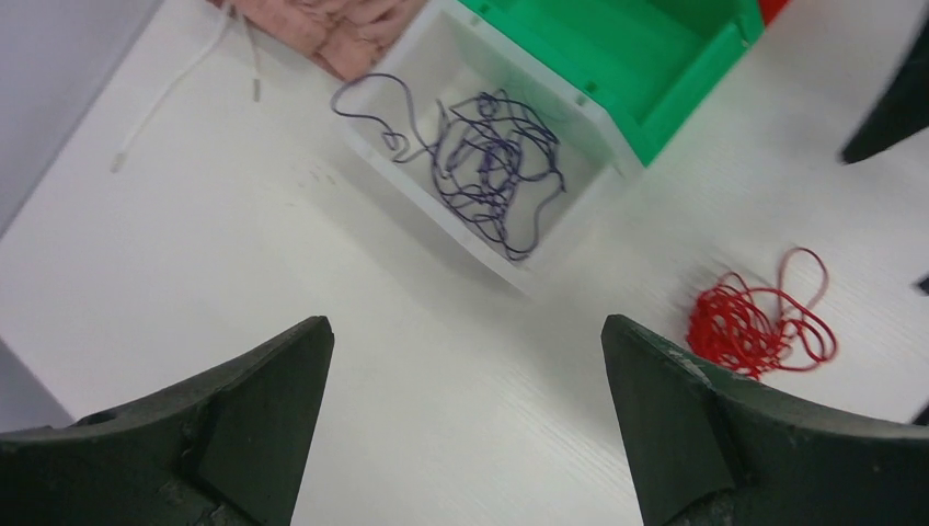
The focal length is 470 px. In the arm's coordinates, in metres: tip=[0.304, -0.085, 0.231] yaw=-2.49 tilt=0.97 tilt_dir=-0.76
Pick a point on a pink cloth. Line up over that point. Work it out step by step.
Pink cloth: pixel (343, 32)
Going straight down, the gripper lands at: (534, 306)
Offset right in the image: about -0.146 m
Offset up in the image: about 0.224 m
Image right, in the arm's axes = (cos(yaw), sin(yaw)) = (cos(-2.49), sin(-2.49)) = (-0.795, -0.606)
Image up, in the arm's axes = (-sin(yaw), cos(yaw)) = (0.606, -0.795)
Move = offset right * image right + offset up * image up = -0.146 * (-0.795, -0.606) + 0.224 * (0.606, -0.795) = (0.252, -0.090) m
Target = tip + move = (0.304, -0.085) + (0.252, -0.090) = (0.556, -0.175) m
Distance to move = sqrt(0.252^2 + (-0.090)^2) = 0.268 m
Lined up already (within 0.02 m)? 0.268 >= 0.02, so no
